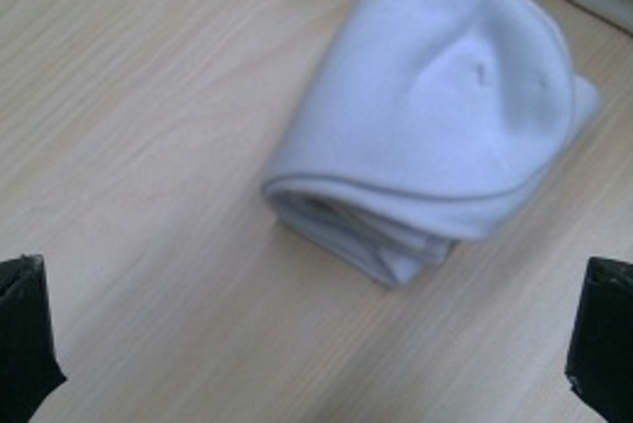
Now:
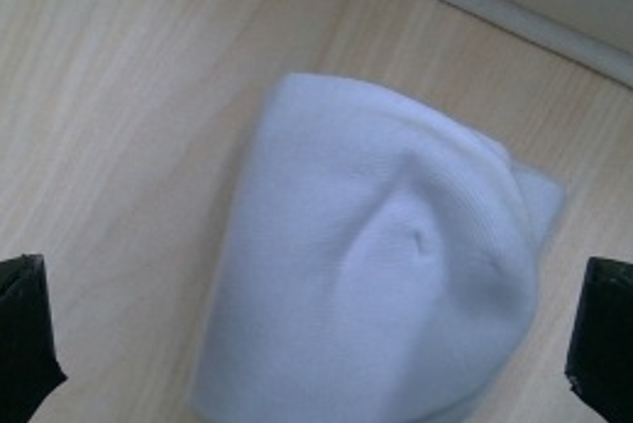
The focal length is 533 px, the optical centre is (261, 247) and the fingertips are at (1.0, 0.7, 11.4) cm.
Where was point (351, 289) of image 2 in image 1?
[424, 99]
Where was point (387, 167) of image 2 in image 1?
[467, 4]
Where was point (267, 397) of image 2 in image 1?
[342, 147]
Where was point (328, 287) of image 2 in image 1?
[407, 88]
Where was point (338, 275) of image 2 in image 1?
[415, 82]
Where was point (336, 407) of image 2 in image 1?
[396, 169]
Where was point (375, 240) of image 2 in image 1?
[446, 66]
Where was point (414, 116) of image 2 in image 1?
out of view
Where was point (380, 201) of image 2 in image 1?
[455, 35]
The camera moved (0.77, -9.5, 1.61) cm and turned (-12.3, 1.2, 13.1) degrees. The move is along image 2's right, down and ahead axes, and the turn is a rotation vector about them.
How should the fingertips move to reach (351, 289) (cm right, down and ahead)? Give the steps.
Same point in image 1: (424, 99)
Lens distortion: small
With the camera's turn undone = (424, 99) rotated by (12.3, -1.2, -13.1) degrees = (372, -68)
Disparity in y = -68 - 289 = -357 px
Pixels from centre = -68 - 247 = -315 px
Depth = (focal length · move down - pixels from centre · move ahead) / disparity = (533 · (-9.5) - (-315) · 1.61) / (-357) = (-5063.5 - (-507.15)) / (-357) = -4556.35 / (-357) = 12.8 cm
Right of the camera = (x - centre x) · depth / focal length = (351 - 261) · 12.8 / 533 = 2.2 cm
Down from the camera = (y - centre y) · depth / focal length = (289 - 247) · 12.8 / 533 = 1.0 cm
From the fingertips = (right, down, depth) - fingertips = (2.2, 1.0, 12.8) - (1.0, 0.7, 11.4) = (1.2, 0.3, 1.4) cm
Between the fingers? maybe
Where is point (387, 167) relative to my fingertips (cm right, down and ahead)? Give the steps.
Same point in image 1: (467, 4)
Lens distortion: small
With the camera's turn undone = (467, 4) rotated by (12.3, -1.2, -13.1) degrees = (401, -196)
Disparity in y = -196 - 167 = -363 px
Pixels from centre = -196 - 247 = -443 px
Depth = (focal length · move down - pixels from centre · move ahead) / disparity = (533 · (-9.5) - (-443) · 1.61) / (-363) = (-5063.5 - (-713.23)) / (-363) = -4350.27 / (-363) = 12.0 cm
Right of the camera = (x - centre x) · depth / focal length = (387 - 261) · 12.0 / 533 = 2.8 cm
Down from the camera = (y - centre y) · depth / focal length = (167 - 247) · 12.0 / 533 = -1.8 cm
From the fingertips = (right, down, depth) - fingertips = (2.8, -1.8, 12.0) - (1.0, 0.7, 11.4) = (1.8, -2.5, 0.6) cm
Between the fingers? no
